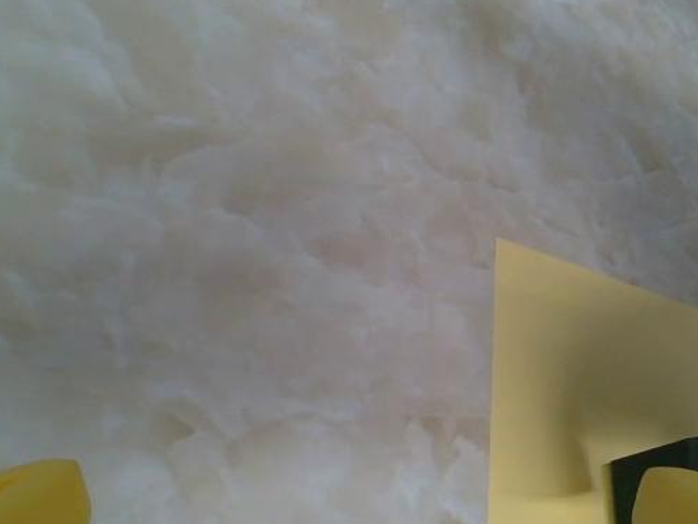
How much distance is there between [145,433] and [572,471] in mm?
177

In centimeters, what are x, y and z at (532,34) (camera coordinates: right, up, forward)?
(10.4, 12.8, 31.5)

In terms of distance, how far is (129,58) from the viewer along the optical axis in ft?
0.67

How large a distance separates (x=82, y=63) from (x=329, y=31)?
105 mm

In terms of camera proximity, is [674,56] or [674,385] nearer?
[674,385]

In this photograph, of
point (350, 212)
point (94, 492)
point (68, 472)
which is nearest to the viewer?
point (68, 472)

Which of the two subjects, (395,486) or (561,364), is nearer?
(395,486)

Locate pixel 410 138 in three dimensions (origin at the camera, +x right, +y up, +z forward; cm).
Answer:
(2.8, 5.5, 25.1)

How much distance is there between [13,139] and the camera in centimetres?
17.8

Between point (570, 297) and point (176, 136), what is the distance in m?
0.19

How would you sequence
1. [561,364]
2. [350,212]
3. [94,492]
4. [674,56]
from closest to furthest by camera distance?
1. [94,492]
2. [350,212]
3. [561,364]
4. [674,56]

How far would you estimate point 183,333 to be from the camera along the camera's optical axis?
0.18m

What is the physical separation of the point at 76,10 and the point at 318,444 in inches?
6.92

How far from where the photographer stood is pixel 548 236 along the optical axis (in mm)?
271

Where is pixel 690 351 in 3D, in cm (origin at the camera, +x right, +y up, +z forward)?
(18.6, -4.9, 29.3)

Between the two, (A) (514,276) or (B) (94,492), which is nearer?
(B) (94,492)

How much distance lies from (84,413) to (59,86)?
0.11 m

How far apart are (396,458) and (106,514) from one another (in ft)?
0.32

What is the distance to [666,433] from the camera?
10.47 inches

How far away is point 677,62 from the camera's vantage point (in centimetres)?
37.9

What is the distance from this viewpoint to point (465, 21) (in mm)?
292

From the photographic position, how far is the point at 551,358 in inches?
9.75

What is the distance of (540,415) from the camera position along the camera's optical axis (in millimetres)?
235
